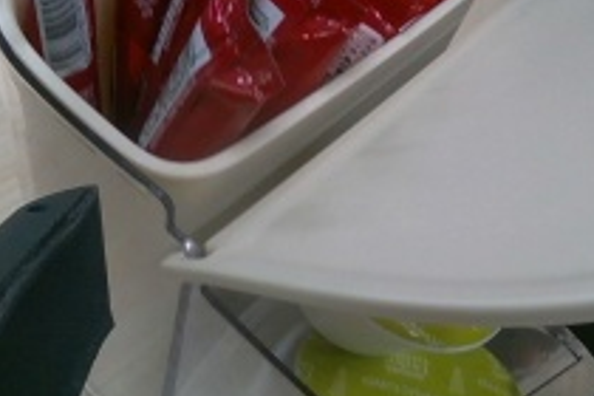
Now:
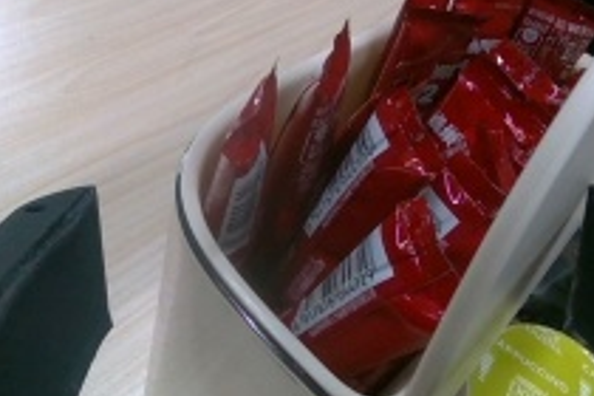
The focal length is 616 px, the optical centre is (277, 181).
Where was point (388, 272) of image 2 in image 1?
[206, 56]
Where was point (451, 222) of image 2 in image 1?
[276, 17]
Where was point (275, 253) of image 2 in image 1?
[132, 93]
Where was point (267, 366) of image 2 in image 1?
[77, 151]
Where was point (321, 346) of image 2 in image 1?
[157, 155]
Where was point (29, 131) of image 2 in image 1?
out of view
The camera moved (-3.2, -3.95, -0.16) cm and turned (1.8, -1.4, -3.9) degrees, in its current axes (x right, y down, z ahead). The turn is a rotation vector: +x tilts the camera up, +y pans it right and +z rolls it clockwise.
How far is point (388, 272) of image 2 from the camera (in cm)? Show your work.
Same point in image 1: (206, 56)
Lens distortion: small
With the camera's turn undone = (206, 56) rotated by (-1.8, 1.4, 3.9) degrees = (230, 72)
Disparity in y = 72 − 272 = -200 px
Pixels from centre = 72 − 181 = -109 px
Depth = (focal length × move down − pixels from centre × move ahead) ÷ disparity = (616 × (-3.95) − (-109) × (-0.16)) ÷ (-200) = (-2433.2 − 17.44) ÷ (-200) = -2450.64 ÷ (-200) = 12.3 cm
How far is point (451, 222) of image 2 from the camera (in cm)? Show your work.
Same point in image 1: (276, 17)
Lens distortion: small
With the camera's turn undone = (276, 17) rotated by (-1.8, 1.4, 3.9) degrees = (301, 38)
Disparity in y = 38 − 222 = -184 px
Pixels from centre = 38 − 181 = -143 px
Depth = (focal length × move down − pixels from centre × move ahead) ÷ disparity = (616 × (-3.95) − (-143) × (-0.16)) ÷ (-184) = (-2433.2 − 22.88) ÷ (-184) = -2456.08 ÷ (-184) = 13.3 cm
